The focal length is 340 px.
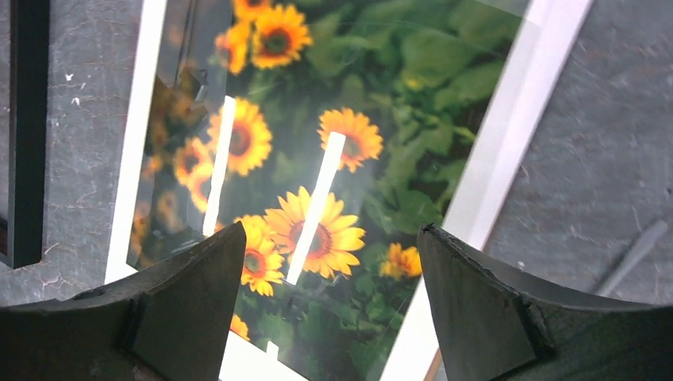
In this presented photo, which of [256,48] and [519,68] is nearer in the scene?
[519,68]

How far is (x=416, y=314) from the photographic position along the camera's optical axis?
21.7 cm

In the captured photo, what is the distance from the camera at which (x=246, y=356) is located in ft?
0.913

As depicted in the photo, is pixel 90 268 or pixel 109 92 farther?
pixel 90 268

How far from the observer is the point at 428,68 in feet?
0.648

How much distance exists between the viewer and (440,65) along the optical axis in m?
0.195

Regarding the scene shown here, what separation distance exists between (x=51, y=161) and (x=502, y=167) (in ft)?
1.407

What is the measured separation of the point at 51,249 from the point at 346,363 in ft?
1.169

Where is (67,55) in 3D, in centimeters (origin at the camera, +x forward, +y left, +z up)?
(32.8, 25.7, 13.2)

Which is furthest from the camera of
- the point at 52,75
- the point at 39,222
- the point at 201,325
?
the point at 39,222

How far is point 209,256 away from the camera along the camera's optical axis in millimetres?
105

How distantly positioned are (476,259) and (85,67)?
0.380m

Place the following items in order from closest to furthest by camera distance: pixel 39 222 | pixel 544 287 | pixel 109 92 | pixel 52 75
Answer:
pixel 544 287 < pixel 109 92 < pixel 52 75 < pixel 39 222

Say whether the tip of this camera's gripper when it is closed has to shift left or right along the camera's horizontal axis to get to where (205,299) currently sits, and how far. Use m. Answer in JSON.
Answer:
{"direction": "left", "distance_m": 0.037}

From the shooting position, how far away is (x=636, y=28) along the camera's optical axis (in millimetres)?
161

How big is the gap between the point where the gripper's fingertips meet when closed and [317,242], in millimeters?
92

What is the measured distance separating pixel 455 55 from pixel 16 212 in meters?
0.447

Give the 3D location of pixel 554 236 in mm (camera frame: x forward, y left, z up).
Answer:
(184, -118, -24)

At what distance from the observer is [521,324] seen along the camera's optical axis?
6.7 centimetres

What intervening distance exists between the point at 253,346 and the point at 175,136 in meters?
0.182

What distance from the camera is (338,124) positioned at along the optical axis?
0.731 ft

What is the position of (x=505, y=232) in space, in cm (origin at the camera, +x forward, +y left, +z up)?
(19.4, -9.7, -2.3)

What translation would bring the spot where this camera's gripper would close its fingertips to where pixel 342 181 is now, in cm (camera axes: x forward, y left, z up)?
(7.7, -0.7, 2.4)

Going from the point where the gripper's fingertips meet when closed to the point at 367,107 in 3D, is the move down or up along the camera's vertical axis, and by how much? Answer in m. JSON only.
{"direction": "up", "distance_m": 0.069}

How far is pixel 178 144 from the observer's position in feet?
0.921

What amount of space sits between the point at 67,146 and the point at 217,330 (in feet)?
1.118

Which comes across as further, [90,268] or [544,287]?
[90,268]
